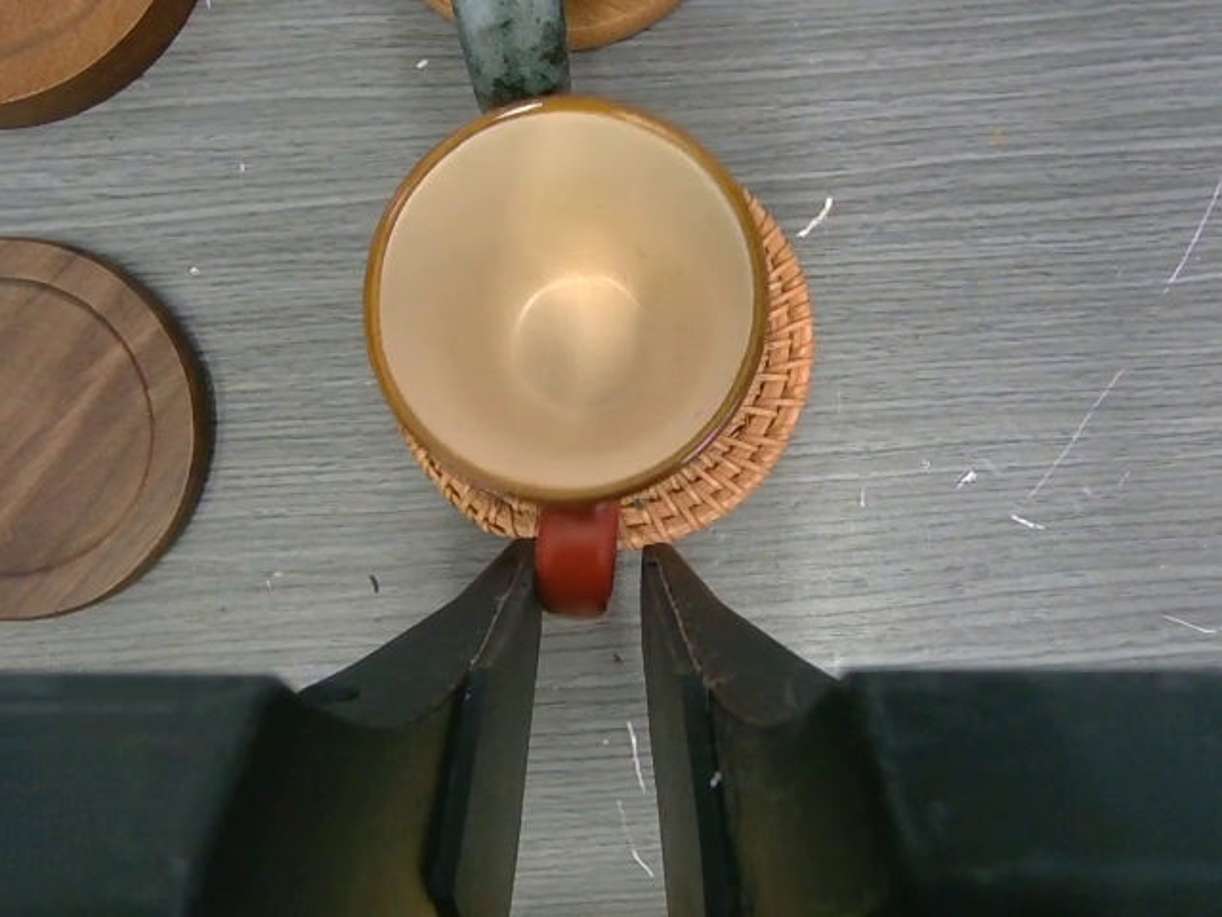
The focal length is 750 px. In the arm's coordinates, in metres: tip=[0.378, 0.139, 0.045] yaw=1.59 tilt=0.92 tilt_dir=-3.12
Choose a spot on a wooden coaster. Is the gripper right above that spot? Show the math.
Wooden coaster: at (104, 392)
Spot straight below the gripper: (589, 556)
Error right in the picture ≈ -0.113 m
Error up in the picture ≈ 0.037 m
Picture right, in the arm's axes = (cos(yaw), sin(yaw)) = (cos(1.59), sin(1.59)) = (-0.019, 1.000)
Picture up, in the arm's axes = (-sin(yaw), cos(yaw)) = (-1.000, -0.019)
Move = error right · picture right + error up · picture up = -0.113 · (-0.019, 1.000) + 0.037 · (-1.000, -0.019) = (-0.035, -0.114) m
New position = tip + move = (0.378, 0.139) + (-0.035, -0.114) = (0.343, 0.025) m
Distance to move = √((-0.035)² + (-0.114)²) = 0.119 m
Lined up (within 0.02 m)? 0.119 ≥ 0.02, so no
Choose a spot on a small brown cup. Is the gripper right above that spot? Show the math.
Small brown cup: at (566, 285)
Spot straight below the gripper: (589, 556)
Error right in the picture ≈ -0.003 m
Error up in the picture ≈ 0.047 m
Picture right, in the arm's axes = (cos(yaw), sin(yaw)) = (cos(1.59), sin(1.59)) = (-0.019, 1.000)
Picture up, in the arm's axes = (-sin(yaw), cos(yaw)) = (-1.000, -0.019)
Move = error right · picture right + error up · picture up = -0.003 · (-0.019, 1.000) + 0.047 · (-1.000, -0.019) = (-0.047, -0.004) m
New position = tip + move = (0.378, 0.139) + (-0.047, -0.004) = (0.331, 0.135) m
Distance to move = √((-0.047)² + (-0.004)²) = 0.047 m
Lined up (within 0.02 m)? 0.047 ≥ 0.02, so no
